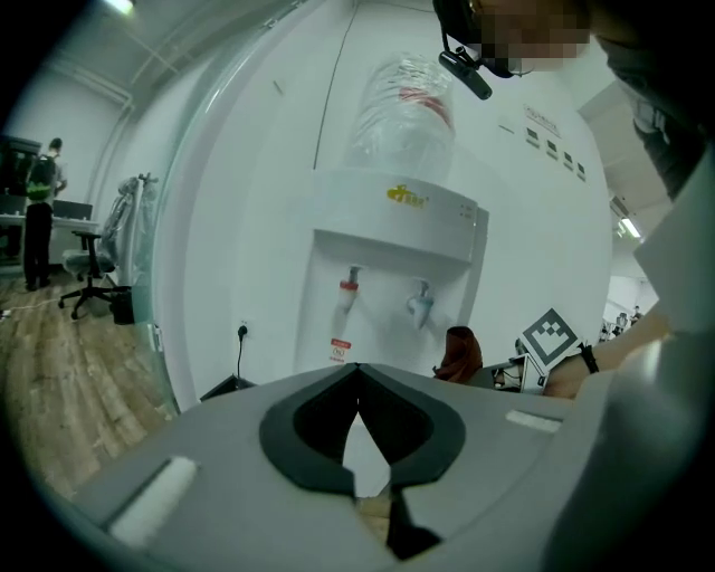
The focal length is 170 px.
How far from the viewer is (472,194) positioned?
1.527 ft

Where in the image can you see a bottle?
[402,112]

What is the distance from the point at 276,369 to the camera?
616mm

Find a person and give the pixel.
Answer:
(40,178)

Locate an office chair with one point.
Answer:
(91, 268)

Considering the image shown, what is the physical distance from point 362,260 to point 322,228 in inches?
3.02

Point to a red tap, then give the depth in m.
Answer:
(350, 294), 0.273 m

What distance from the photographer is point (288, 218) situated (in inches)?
20.96

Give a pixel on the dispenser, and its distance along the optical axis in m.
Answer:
(390, 239), 0.230 m

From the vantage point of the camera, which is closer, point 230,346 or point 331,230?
point 331,230

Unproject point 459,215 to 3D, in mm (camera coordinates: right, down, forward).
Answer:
(155, -103, 221)

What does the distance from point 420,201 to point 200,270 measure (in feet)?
2.12

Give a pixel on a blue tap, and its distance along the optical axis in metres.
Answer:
(421,301), 0.254 metres

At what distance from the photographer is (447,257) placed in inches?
9.25

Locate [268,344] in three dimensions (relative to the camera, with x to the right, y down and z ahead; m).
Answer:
(-0.349, 0.244, 0.605)

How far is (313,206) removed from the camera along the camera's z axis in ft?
0.75

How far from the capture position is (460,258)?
0.23 m

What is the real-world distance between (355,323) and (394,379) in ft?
0.67

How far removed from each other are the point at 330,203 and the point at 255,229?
1.556 ft

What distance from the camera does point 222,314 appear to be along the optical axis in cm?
56.5

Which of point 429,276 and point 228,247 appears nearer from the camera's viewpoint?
point 429,276

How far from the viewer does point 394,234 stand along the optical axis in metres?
0.23
